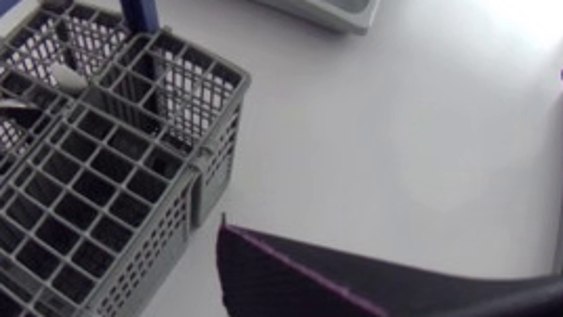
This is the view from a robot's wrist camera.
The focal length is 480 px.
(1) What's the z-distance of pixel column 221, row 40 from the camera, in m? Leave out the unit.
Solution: 0.43
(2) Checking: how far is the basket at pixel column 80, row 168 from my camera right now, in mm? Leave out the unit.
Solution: 211
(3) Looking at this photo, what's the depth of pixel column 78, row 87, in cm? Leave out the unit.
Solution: 23
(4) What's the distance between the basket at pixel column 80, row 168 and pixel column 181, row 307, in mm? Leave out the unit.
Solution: 138
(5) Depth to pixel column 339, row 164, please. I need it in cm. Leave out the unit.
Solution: 38
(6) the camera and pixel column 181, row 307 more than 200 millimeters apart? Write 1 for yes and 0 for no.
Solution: 1
